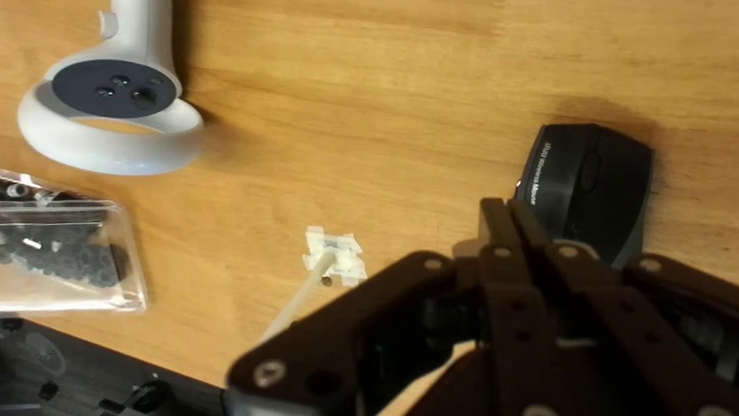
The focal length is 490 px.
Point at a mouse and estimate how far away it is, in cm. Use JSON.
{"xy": [611, 167], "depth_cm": 23.3}
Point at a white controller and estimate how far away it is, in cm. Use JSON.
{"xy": [144, 13], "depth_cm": 28.1}
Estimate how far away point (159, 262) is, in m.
0.41
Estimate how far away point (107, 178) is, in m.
0.40
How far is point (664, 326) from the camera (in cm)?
9.1
